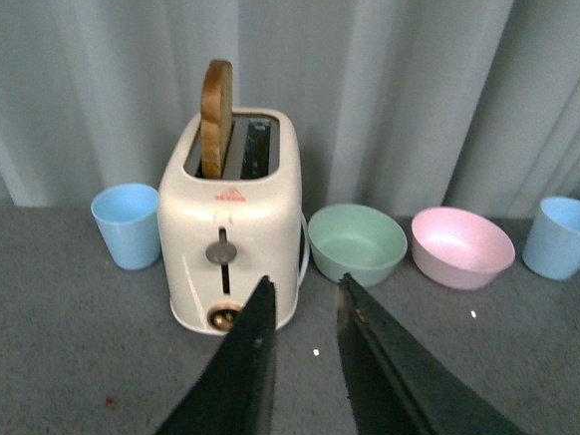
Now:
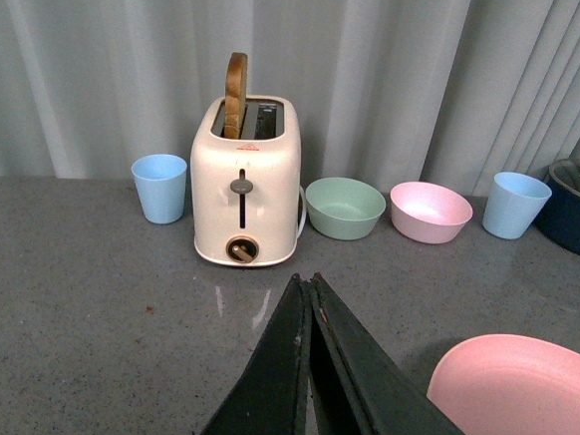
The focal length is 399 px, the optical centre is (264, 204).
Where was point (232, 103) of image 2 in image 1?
[210, 130]
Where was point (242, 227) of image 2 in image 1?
[226, 293]
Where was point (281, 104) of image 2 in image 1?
[276, 120]
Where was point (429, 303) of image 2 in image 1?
[466, 381]
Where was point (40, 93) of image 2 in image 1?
out of view
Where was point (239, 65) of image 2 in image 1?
[218, 80]
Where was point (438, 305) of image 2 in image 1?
[479, 384]
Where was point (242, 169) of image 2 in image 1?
[222, 227]
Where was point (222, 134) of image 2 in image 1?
[199, 171]
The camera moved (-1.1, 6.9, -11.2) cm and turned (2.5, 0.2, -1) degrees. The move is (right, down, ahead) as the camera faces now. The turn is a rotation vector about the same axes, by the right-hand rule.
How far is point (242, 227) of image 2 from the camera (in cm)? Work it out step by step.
Same point in image 1: (226, 293)
Lens distortion: small
Without the rotation = (226, 293) rotated by (-2.5, -0.2, 1) degrees = (222, 311)
Shift in y = 311 - 227 = 84 px
Pixels from centre = 311 - 204 = 107 px
Depth = (focal length * move down - pixels from centre * move ahead) / shift = (399 * 6.9 - 107 * (-11.2)) / 84 = (2753.1 - (-1198.4)) / 84 = 3951.5 / 84 = 47.0 cm
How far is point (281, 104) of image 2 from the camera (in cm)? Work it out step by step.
Same point in image 1: (276, 120)
Lens distortion: small
Without the rotation = (276, 120) rotated by (-2.5, -0.2, 1) degrees = (276, 138)
Shift in y = 138 - 104 = 34 px
Pixels from centre = 138 - 204 = -66 px
Depth = (focal length * move down - pixels from centre * move ahead) / shift = (399 * 6.9 - (-66) * (-11.2)) / 34 = (2753.1 - 739.2) / 34 = 2013.9 / 34 = 59.2 cm
